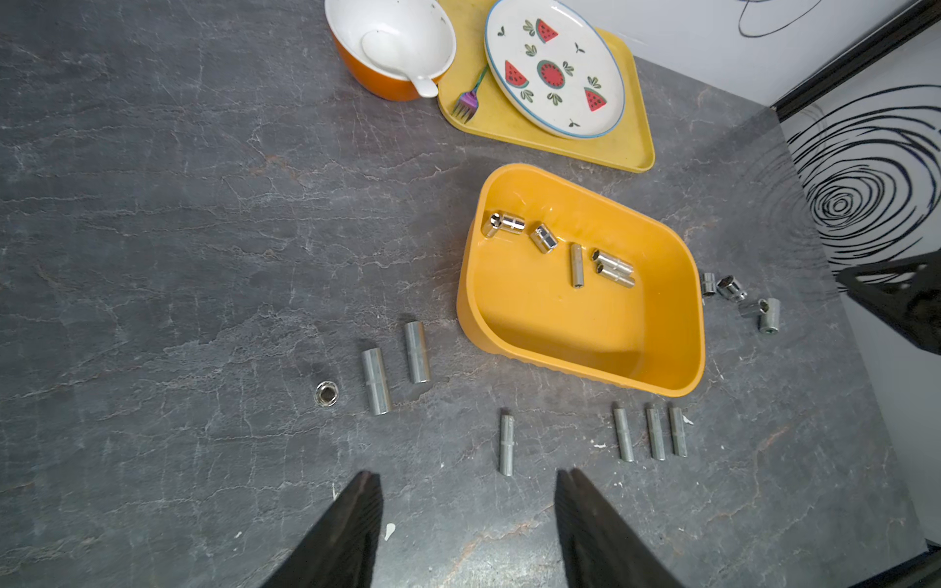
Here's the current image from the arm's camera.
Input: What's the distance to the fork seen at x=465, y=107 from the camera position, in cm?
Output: 36.3 cm.
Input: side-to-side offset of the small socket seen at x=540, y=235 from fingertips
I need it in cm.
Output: Looks like 7.6 cm right.
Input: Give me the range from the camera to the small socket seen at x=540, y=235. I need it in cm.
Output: Maybe 34.2 cm.
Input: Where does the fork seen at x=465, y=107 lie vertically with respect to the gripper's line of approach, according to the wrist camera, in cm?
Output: Moving 10.0 cm up aligns it.
